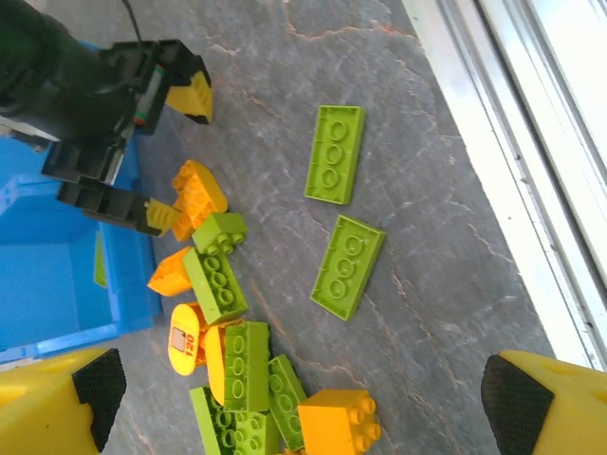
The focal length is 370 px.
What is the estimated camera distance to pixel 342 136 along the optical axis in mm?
248

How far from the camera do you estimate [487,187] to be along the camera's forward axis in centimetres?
20.7

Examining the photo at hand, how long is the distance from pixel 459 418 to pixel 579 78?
193 mm

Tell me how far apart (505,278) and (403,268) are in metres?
0.058

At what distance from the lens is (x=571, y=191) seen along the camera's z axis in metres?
0.184

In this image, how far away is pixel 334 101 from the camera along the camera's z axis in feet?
0.869

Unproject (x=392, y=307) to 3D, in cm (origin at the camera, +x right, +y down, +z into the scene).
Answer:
(6.0, 5.1, 24.0)

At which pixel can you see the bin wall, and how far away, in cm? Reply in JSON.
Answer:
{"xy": [57, 275], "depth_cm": 50.9}

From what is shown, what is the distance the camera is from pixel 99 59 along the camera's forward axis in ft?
0.716

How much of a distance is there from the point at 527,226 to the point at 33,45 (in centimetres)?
26.9

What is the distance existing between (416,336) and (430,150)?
0.376ft

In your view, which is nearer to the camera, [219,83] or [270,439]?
[270,439]

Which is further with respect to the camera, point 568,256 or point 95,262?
point 95,262

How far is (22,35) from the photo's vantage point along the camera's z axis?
7.06 inches

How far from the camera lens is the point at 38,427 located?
6.5cm

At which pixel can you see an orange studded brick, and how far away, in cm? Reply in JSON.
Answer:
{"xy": [339, 417], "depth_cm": 22.8}

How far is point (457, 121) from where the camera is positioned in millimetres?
216

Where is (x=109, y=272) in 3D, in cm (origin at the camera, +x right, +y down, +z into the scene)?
(-17.8, 4.2, 34.9)

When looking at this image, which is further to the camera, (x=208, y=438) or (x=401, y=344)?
(x=208, y=438)
